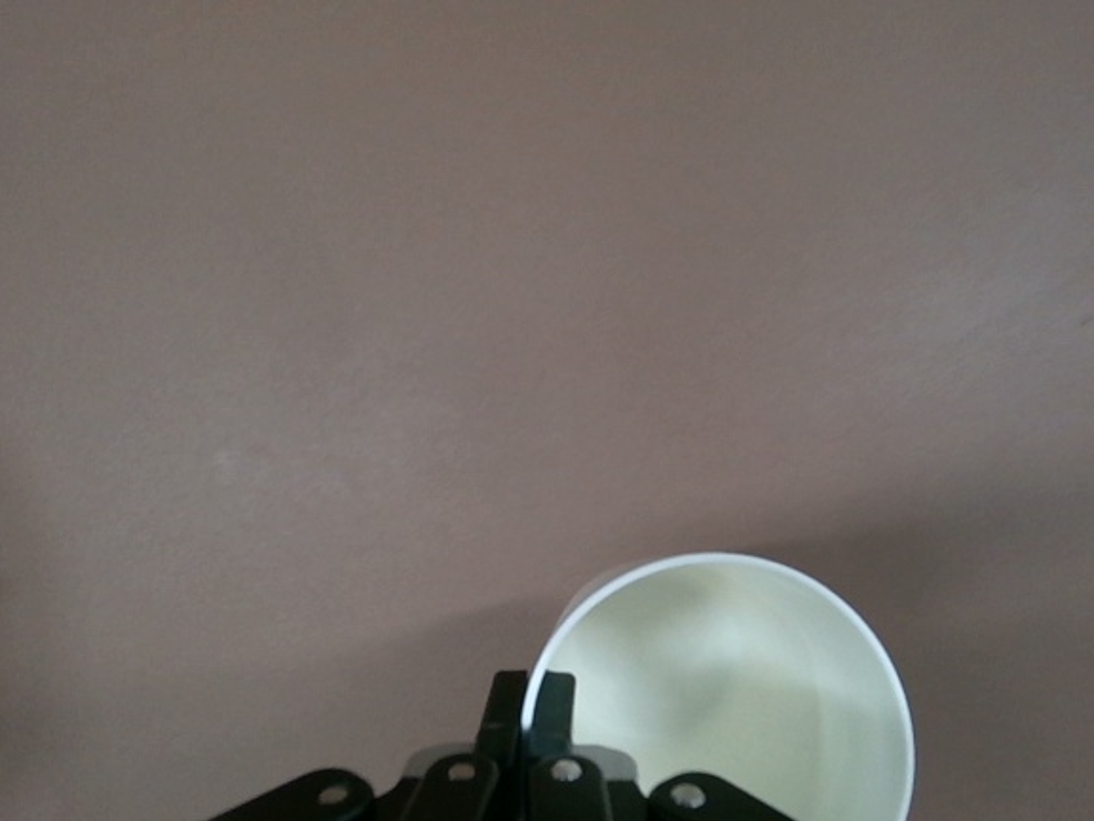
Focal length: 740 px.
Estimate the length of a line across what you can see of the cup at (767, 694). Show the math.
True size ~ 7.8 cm
Endpoints: (557, 627), (913, 742)
Size in the image = sqrt((913 - 557)**2 + (742 - 627)**2) = 374 px
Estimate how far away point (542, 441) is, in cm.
28.8
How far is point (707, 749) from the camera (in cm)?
21.2
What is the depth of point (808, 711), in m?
0.18
